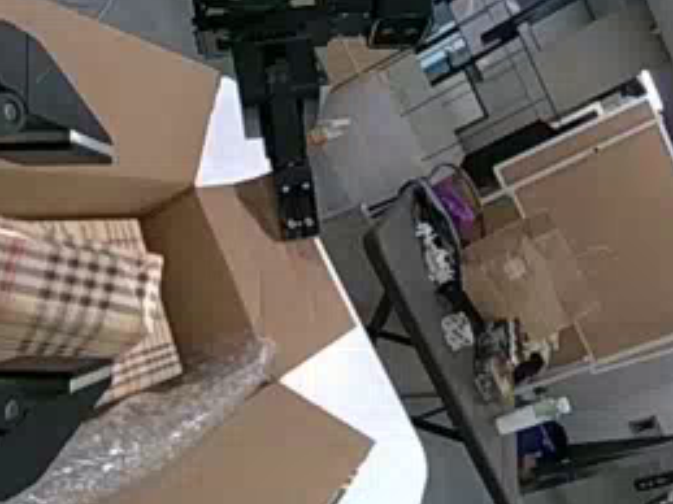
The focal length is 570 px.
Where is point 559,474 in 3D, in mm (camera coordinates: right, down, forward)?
(1714, 1708, 4261)

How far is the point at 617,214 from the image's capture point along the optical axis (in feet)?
10.26

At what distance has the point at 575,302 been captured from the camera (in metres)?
1.76

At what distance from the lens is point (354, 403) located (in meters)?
0.68

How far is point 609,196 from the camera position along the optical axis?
10.225 ft

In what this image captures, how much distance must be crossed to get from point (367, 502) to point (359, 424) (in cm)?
9.1

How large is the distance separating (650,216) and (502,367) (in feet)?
6.85

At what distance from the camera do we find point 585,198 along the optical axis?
3150 mm

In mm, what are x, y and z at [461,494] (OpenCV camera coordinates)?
(721, 1407, 3224)

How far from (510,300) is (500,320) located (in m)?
0.07

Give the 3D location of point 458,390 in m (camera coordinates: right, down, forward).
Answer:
(0.284, 0.324, 1.303)

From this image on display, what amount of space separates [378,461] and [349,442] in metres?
0.35

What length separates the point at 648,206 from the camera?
3.08 meters

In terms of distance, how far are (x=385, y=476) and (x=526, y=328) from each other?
1236 mm

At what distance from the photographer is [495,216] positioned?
3388 mm

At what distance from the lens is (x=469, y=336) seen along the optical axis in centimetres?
138.9

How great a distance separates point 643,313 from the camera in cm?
325.7
